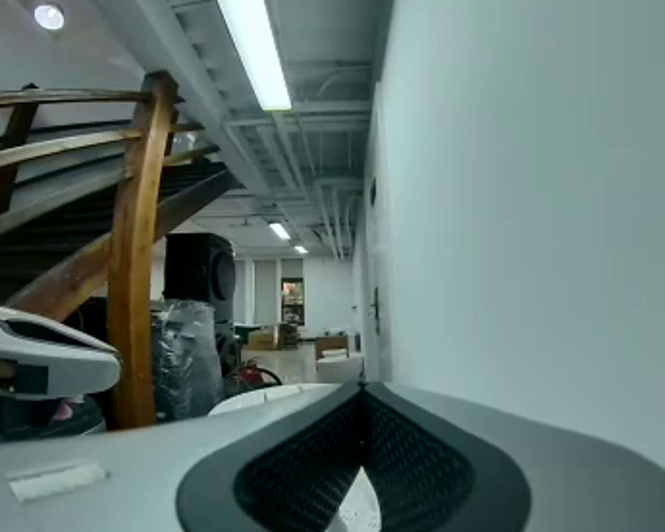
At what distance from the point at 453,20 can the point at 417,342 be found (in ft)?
2.582

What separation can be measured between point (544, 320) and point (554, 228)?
9.6cm

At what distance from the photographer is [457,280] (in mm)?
494

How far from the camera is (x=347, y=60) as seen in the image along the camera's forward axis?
154.1 centimetres

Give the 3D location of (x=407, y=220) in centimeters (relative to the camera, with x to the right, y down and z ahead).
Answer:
(23.2, -14.0, 87.8)

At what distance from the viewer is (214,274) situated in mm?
2619

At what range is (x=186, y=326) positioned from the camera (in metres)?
1.721

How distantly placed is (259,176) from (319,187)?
0.606 metres

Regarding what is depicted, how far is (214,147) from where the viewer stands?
7.120 ft

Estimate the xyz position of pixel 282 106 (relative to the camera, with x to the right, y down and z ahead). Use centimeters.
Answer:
(-31.0, -92.3, 157.3)

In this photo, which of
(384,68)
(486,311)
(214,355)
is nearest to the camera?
(486,311)

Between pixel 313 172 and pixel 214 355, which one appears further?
pixel 313 172

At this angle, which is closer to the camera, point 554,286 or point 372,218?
point 554,286

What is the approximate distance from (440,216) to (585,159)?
15.39 inches

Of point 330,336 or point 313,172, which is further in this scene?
point 330,336

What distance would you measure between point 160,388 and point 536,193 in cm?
198.6

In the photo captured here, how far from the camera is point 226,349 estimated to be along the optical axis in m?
2.792

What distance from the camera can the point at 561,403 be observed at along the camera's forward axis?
0.219 m

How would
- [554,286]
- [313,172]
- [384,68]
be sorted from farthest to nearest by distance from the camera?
[313,172], [384,68], [554,286]

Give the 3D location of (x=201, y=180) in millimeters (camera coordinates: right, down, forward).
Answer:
(-1113, -704, 2328)

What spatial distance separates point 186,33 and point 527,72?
1.825 m

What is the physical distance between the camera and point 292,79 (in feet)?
5.655

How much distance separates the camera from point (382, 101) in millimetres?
1224
